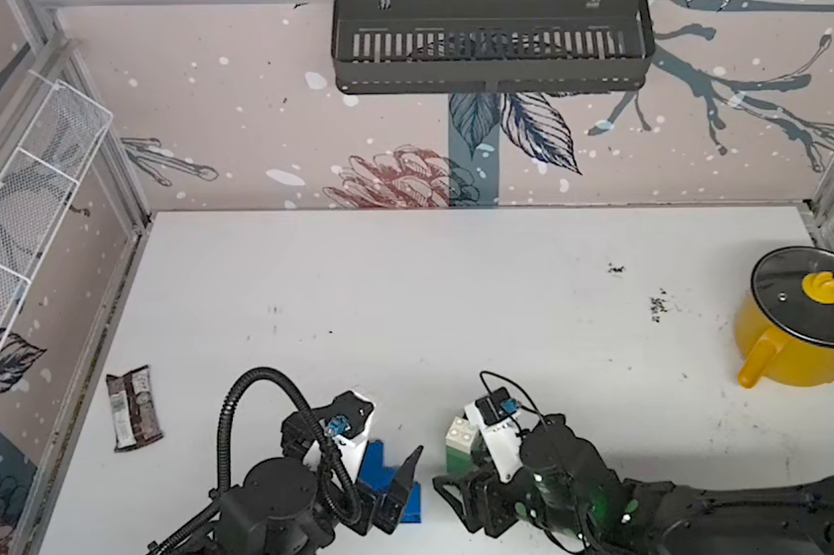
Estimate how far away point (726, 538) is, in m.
0.562
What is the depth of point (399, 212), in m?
1.263
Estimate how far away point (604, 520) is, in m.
0.675
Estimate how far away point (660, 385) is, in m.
0.997
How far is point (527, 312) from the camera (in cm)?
110.2
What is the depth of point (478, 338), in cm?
106.9
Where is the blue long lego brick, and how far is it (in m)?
(413, 513), 0.870 m
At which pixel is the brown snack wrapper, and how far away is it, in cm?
(136, 419), 96.8 cm
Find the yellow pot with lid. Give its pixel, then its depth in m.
(807, 313), 0.946 m
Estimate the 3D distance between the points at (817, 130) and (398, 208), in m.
0.700
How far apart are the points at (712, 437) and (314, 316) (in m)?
0.595
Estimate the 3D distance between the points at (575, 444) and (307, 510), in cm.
25.5
